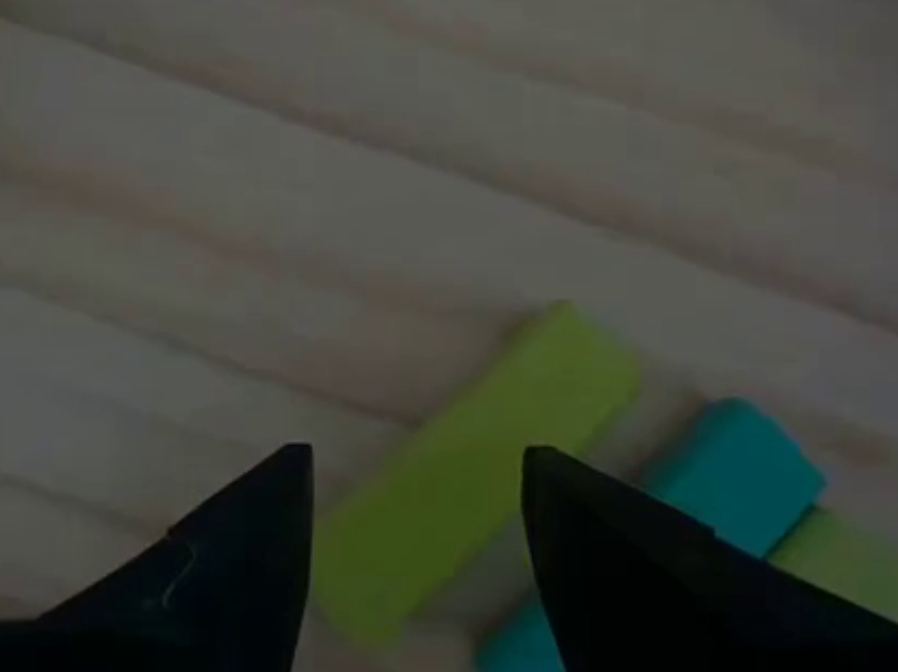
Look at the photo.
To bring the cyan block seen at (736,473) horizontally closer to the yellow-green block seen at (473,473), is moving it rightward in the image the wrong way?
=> yes
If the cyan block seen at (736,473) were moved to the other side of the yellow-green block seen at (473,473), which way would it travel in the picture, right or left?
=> left
